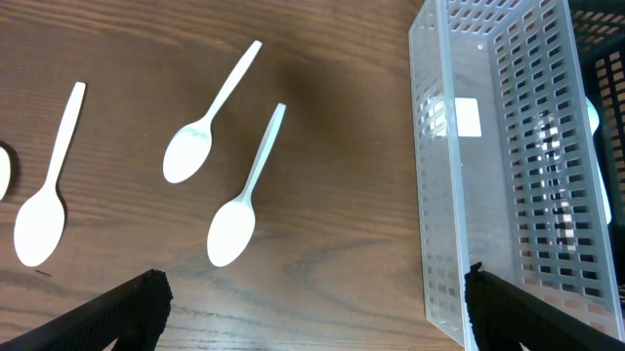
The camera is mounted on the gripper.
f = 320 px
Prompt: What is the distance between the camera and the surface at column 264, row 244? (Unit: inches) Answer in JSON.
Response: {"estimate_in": 11.7}

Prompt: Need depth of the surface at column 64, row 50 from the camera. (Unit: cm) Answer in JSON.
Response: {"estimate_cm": 30.3}

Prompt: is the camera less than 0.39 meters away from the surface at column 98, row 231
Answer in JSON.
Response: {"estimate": true}

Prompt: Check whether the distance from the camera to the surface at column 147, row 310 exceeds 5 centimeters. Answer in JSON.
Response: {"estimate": true}

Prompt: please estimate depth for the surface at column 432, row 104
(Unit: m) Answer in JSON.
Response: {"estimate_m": 0.298}

